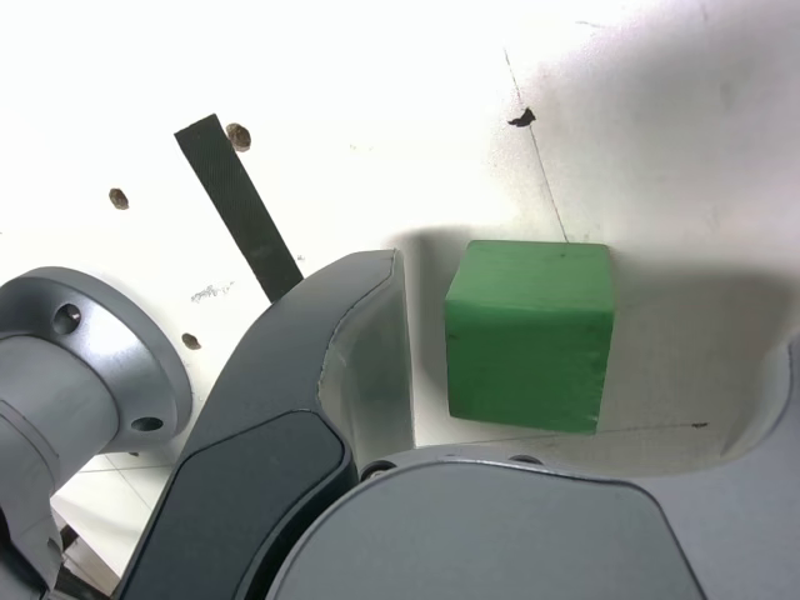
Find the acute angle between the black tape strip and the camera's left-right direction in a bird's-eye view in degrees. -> 65 degrees.
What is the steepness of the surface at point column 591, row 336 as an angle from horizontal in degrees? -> 3 degrees.
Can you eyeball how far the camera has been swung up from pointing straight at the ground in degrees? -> 35 degrees.
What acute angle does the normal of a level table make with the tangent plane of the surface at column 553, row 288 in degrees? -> 0 degrees.
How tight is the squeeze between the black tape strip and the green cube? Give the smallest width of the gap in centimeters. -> 6.5 cm.
